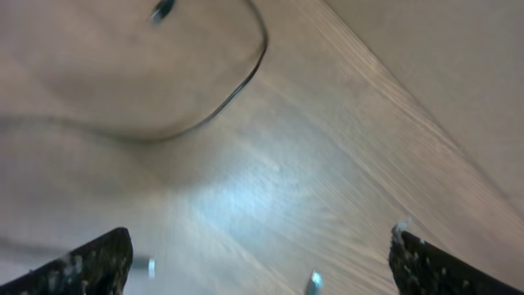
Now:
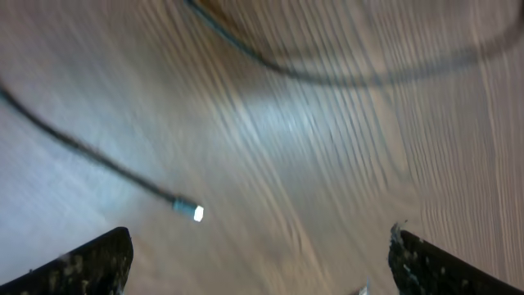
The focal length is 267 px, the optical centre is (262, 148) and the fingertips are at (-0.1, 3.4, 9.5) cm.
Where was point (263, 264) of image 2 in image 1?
[220, 285]
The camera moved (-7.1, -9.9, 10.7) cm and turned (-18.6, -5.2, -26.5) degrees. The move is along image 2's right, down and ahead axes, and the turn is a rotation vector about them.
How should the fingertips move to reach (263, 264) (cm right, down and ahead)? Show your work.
In image 1: (220, 285)
Lens distortion: small
Without the rotation = (220, 285) rotated by (18.6, 5.2, 26.5) degrees = (214, 166)
Disparity in y = 166 - 264 = -98 px
Pixels from centre = 166 - 148 = 18 px
Depth = (focal length * move down - pixels from centre * move ahead) / disparity = (267 * (-9.9) - 18 * 10.7) / (-98) = (-2643.3 - 192.6) / (-98) = -2835.9 / (-98) = 28.9 cm
Right of the camera = (x - centre x) * depth / focal length = (263 - 262) * 28.9 / 267 = 0.1 cm
Down from the camera = (y - centre y) * depth / focal length = (264 - 148) * 28.9 / 267 = 12.6 cm
Offset = (right, down, depth) - fingertips = (0.1, 12.6, 28.9) - (-0.1, 3.4, 9.5) = (0.2, 9.2, 19.4) cm
If I closed now, would that point be between the fingertips? no
